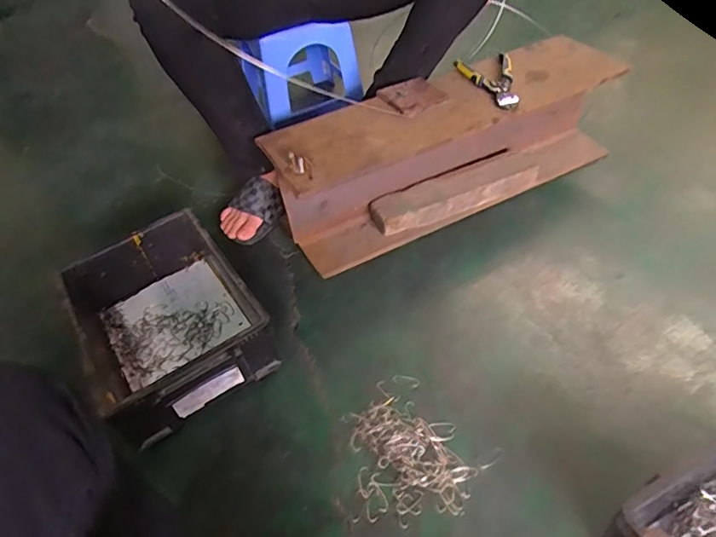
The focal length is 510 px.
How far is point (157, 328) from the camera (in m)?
0.763
